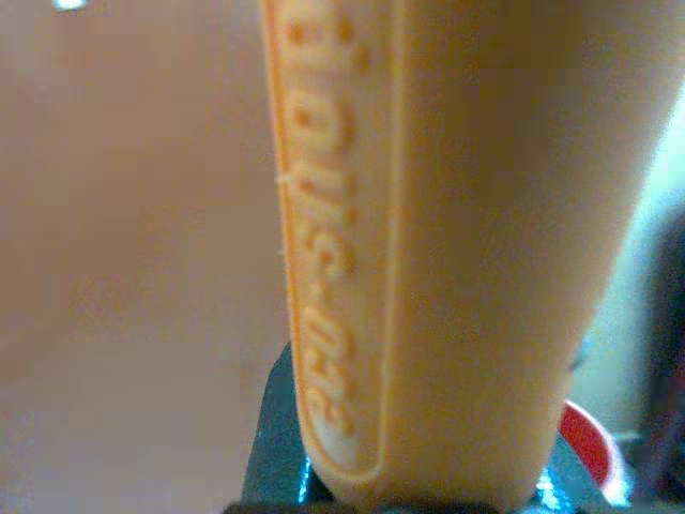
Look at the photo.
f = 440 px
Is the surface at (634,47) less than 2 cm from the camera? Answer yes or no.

no

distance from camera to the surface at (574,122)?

4.3 cm

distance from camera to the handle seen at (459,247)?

5.0 cm

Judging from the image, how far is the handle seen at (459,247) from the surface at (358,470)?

4.0 cm

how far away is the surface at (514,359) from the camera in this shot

5.6 cm

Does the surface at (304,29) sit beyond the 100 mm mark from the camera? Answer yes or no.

no

